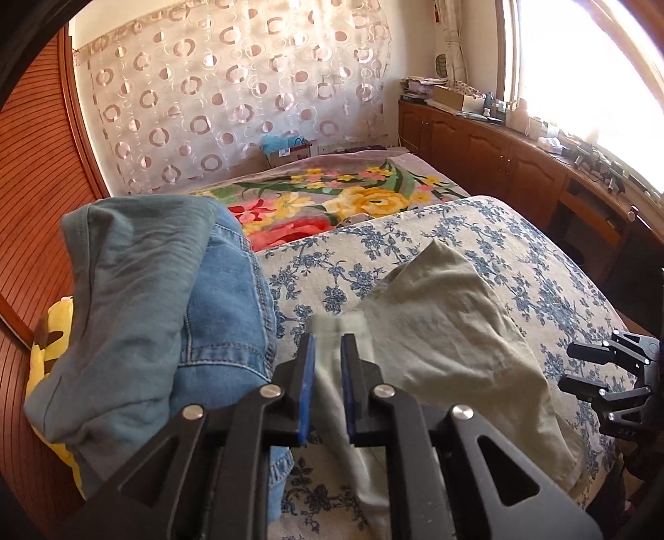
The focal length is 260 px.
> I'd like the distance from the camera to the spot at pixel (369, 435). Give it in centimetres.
6.3 centimetres, roughly.
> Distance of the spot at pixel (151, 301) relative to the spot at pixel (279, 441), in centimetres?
Straight line: 9.8 centimetres.
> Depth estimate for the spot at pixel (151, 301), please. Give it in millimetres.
Maybe 110 millimetres.
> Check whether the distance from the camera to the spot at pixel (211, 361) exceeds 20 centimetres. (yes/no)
no
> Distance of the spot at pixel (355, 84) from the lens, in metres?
About 1.550 metres from the camera.
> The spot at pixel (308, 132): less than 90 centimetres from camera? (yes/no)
no
